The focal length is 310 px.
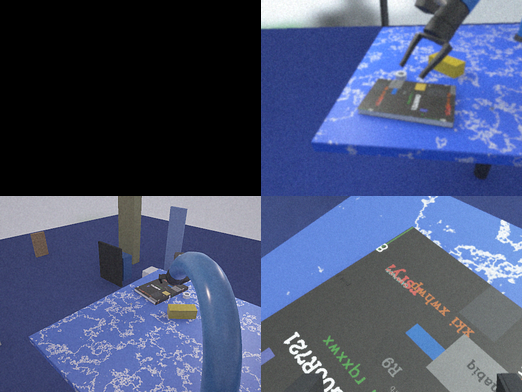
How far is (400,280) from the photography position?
234 millimetres

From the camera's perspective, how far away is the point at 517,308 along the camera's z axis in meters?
0.21

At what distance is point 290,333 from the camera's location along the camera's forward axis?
218 millimetres

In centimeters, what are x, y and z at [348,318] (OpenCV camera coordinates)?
(-3.0, 1.7, 22.0)

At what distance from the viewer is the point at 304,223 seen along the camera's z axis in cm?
180.6

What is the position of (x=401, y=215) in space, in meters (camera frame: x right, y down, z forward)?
(0.010, -0.076, 0.304)

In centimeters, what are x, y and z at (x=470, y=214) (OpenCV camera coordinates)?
(7.7, -7.8, 29.4)

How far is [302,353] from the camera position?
20.7 centimetres

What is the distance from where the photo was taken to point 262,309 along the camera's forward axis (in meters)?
0.26

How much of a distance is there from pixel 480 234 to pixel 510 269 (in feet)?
0.16

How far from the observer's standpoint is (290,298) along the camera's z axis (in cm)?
25.8

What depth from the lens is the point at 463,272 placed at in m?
0.23

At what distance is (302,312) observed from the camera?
0.747 ft
